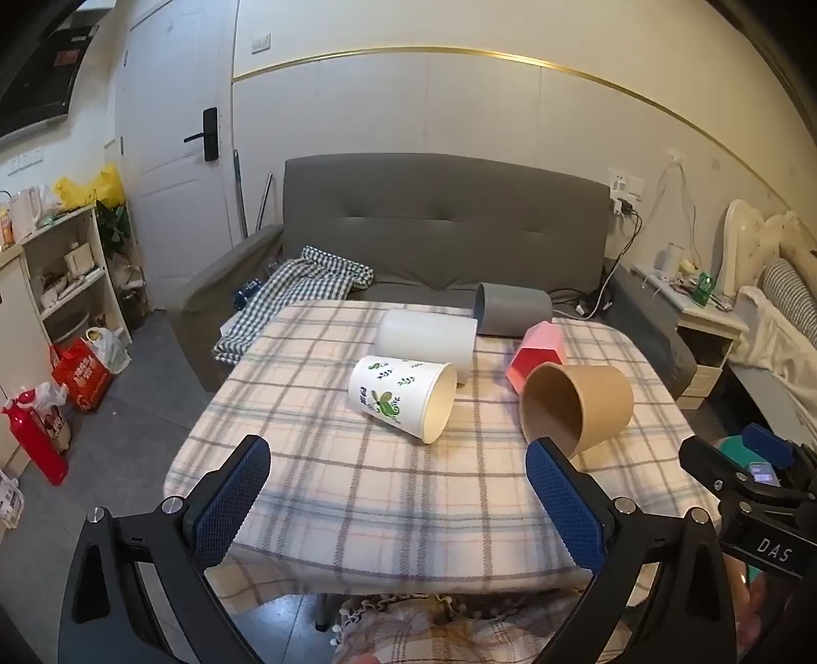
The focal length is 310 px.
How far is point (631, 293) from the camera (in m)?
0.75
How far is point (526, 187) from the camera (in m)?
0.83
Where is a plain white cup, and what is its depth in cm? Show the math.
Pixel: (426, 342)
Edge pixels: (375, 336), (472, 351)
Size in pixels = sqrt((472 - 375)**2 + (351 - 336)**2) = 98 px
Physical size ~ 10.0 cm
Distance = focal length * physical size / size in pixels = 310 * 10.0 / 98 = 31.6 cm
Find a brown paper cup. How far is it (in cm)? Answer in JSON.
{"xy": [586, 403], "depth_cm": 20.2}
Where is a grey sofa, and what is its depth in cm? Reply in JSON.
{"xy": [444, 230], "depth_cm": 94.2}
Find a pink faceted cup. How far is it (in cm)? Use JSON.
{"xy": [538, 354], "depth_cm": 29.3}
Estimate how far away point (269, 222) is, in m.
1.14
